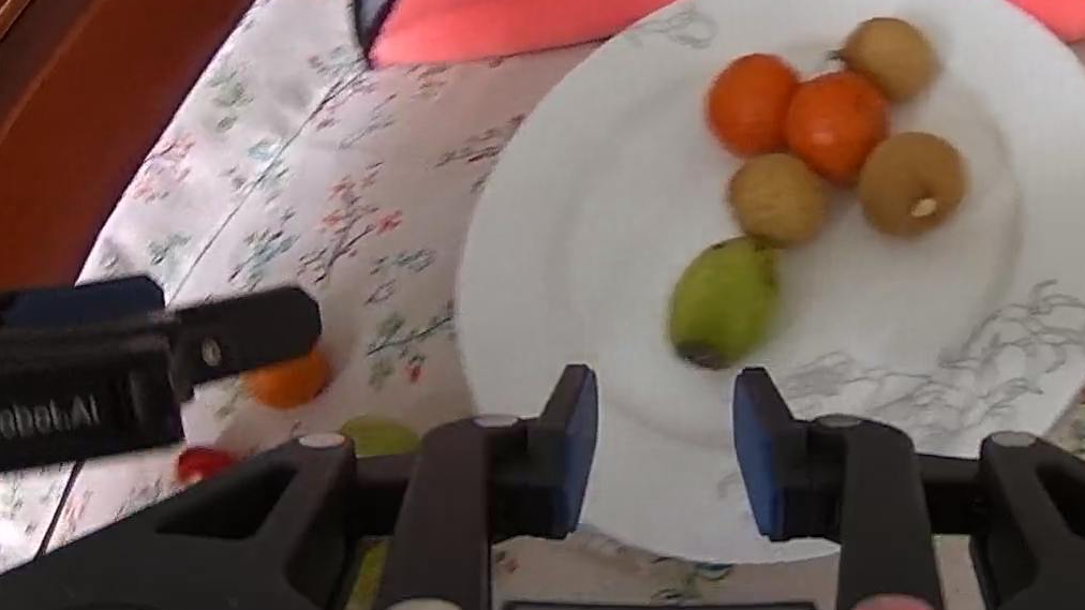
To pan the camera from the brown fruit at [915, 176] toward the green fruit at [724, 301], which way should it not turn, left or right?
right
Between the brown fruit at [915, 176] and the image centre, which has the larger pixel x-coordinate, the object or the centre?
the object
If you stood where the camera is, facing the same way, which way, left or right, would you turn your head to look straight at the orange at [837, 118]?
right
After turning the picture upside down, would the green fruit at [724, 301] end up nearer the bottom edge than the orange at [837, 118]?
no
